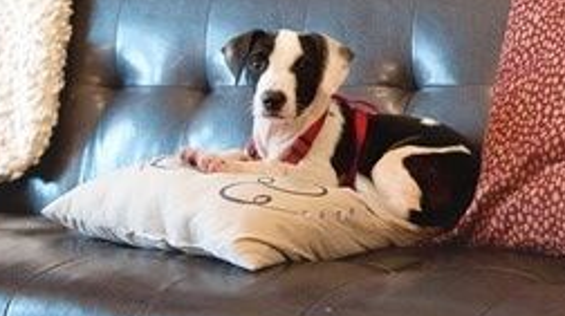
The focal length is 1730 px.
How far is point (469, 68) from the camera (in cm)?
255.5
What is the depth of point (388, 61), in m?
2.641
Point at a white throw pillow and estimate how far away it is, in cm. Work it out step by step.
Position in the image: (232, 211)
Edge pixels: (52, 202), (429, 229)
Size in pixels = √((429 - 52)² + (229 - 202)²) = 378 px
Physical size ≈ 49.0 cm
Distance from the camera = focal length × physical size / size in pixels = 1730 × 49.0 / 378 = 224.3 cm
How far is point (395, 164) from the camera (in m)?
2.338
